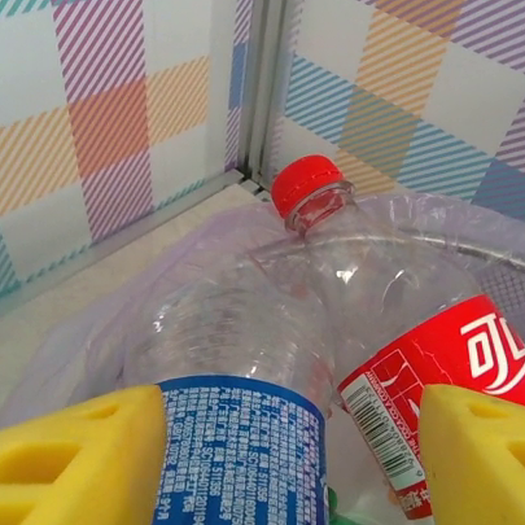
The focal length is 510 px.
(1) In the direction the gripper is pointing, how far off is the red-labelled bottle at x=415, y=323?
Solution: Around 5.9 centimetres to go.
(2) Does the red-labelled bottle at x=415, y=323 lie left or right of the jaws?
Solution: Looks like right.
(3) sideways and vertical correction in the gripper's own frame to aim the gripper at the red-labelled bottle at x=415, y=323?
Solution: It's 3.9 centimetres right and 2.5 centimetres down.
